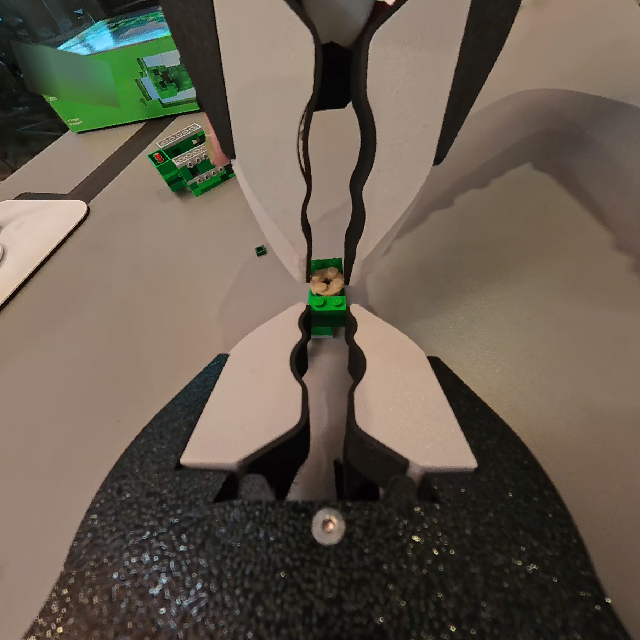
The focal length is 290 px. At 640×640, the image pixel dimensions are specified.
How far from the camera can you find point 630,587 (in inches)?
3.96

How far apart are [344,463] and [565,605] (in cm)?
10.8

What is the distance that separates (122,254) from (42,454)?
0.169 meters

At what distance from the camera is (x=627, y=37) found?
1.037 feet

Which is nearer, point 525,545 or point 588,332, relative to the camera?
point 525,545

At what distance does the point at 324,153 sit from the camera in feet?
0.984

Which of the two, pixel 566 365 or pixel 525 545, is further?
pixel 566 365

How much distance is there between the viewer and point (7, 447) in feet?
0.591

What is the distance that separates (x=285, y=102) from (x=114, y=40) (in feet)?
1.593

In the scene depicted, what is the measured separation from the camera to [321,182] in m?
0.273

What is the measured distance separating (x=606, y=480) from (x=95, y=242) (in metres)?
0.407

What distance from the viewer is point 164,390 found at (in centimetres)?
18.2

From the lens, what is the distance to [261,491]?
5.7 centimetres

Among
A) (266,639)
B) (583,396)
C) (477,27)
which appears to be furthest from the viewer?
(583,396)

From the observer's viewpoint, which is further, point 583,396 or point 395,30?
point 583,396

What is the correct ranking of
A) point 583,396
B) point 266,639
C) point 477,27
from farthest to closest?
point 583,396 > point 477,27 > point 266,639

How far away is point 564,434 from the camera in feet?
0.428

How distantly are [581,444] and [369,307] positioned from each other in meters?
0.125

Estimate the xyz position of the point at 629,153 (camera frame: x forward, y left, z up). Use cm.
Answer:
(22.1, -24.1, 12.9)

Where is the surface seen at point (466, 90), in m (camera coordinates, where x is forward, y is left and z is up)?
(0.087, -0.044, 0.069)

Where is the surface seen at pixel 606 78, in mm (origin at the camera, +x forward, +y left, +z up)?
(280, -280, 234)

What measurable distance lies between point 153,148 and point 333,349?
0.382m

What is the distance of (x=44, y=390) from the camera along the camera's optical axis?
199mm
